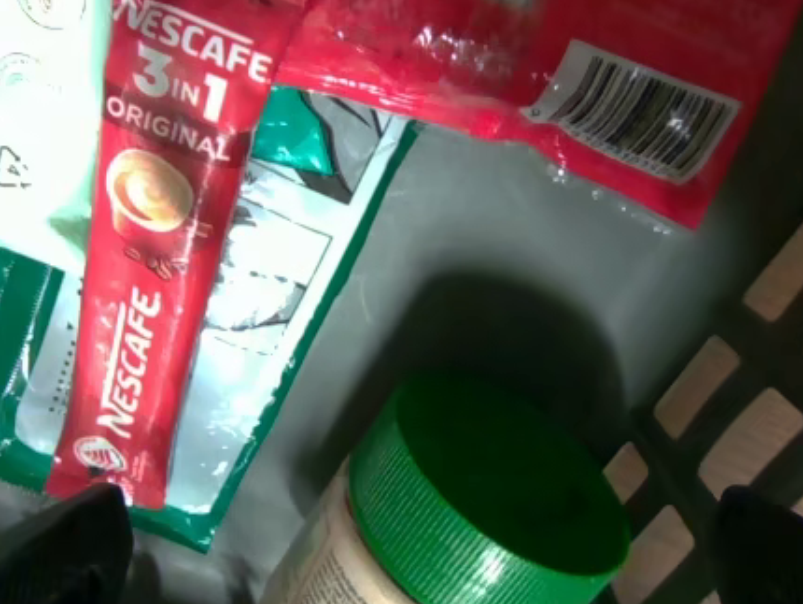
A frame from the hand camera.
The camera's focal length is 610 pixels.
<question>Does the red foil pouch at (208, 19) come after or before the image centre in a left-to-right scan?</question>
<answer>before</answer>
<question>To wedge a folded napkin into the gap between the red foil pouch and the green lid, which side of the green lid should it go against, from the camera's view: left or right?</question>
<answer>left</answer>
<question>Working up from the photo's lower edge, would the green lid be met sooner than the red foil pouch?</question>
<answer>yes</answer>
